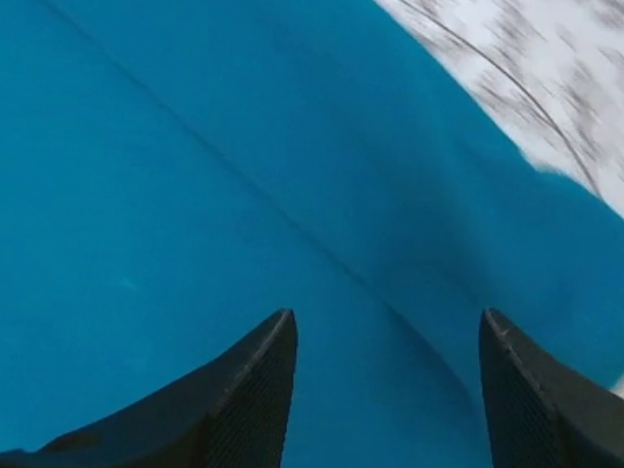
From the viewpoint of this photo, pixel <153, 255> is 22.7 centimetres away.
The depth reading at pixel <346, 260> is 21.5 centimetres.
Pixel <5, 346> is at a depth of 23.6 centimetres.
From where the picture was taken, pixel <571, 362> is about 20.2 centimetres away.
